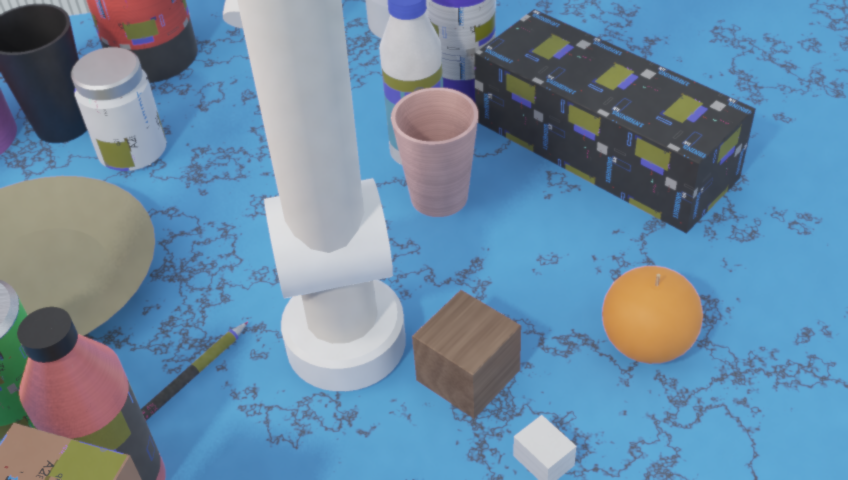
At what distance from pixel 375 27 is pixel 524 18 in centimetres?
17.9

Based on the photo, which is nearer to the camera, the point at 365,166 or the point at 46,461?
the point at 46,461

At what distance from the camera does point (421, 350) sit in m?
0.728

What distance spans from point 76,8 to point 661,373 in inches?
32.47

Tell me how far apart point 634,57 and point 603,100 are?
62 mm

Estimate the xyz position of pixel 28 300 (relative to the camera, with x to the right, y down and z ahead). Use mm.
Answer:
(-307, 47, 829)

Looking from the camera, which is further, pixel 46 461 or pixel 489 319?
pixel 489 319

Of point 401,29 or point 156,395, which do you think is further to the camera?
point 401,29

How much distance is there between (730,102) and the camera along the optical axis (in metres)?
0.835

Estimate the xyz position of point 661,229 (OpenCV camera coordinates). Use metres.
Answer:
(0.190, -0.008, 0.851)

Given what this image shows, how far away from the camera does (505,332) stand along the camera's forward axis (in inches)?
28.40

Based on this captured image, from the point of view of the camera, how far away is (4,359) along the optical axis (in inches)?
26.26

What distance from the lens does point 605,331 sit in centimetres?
75.9

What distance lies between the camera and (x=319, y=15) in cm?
51.4

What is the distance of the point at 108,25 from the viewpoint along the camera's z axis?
0.972 metres

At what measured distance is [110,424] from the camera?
0.634 metres

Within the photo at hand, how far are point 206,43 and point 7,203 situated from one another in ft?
0.886
